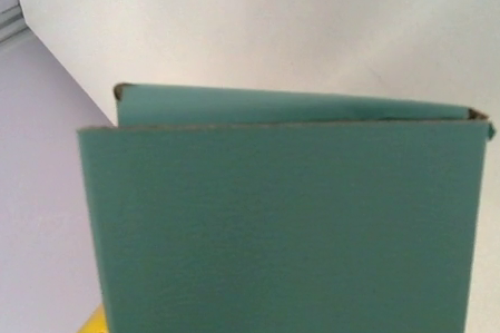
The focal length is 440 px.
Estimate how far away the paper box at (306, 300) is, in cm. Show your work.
Actual size: about 4.4 cm
Opposite edges: (101, 288), (467, 310)
Apparent size = sqrt((467 - 101)^2 + (310 - 288)^2) = 367 px
Distance from the camera = focal length * actual size / apparent size = 440 * 4.4 / 367 = 5.3 cm
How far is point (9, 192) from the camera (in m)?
0.673
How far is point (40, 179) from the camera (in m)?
0.693
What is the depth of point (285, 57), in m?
0.295
